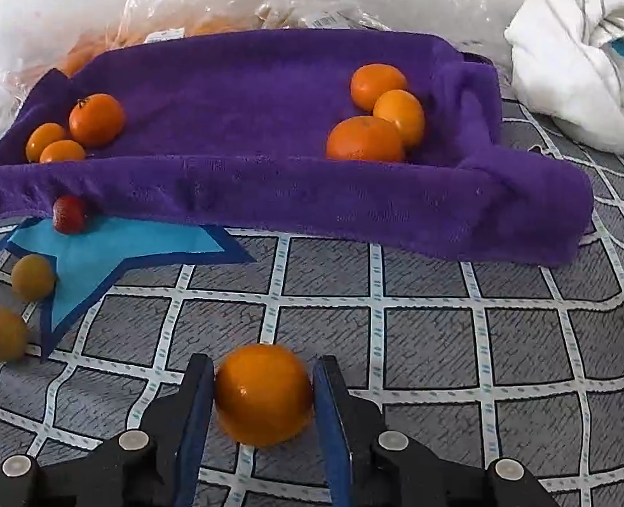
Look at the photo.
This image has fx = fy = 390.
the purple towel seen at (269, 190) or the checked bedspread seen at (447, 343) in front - The checked bedspread.
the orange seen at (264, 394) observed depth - 10.4 centimetres.
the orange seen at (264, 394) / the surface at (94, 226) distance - 15.7 centimetres.
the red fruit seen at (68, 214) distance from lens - 18.5 centimetres.
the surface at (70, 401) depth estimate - 12.8 centimetres.
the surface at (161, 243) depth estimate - 18.7 centimetres.
